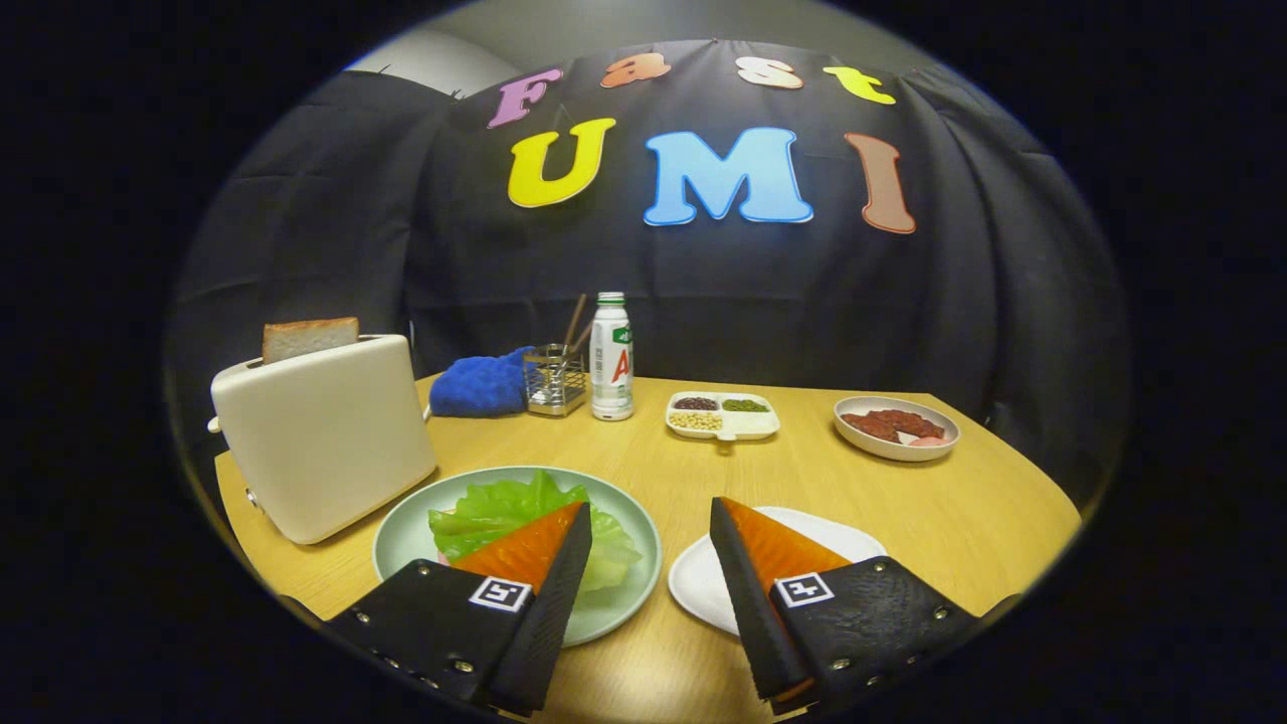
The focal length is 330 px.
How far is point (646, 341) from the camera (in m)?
0.693
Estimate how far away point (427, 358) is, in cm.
86.7
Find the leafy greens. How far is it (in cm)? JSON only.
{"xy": [494, 507], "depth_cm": 20.3}
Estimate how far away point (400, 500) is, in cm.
22.3
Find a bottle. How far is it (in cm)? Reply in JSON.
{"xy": [611, 356], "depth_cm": 45.1}
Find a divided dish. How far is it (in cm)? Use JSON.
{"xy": [724, 414], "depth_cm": 46.2}
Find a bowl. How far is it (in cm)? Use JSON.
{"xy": [894, 427], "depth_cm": 38.3}
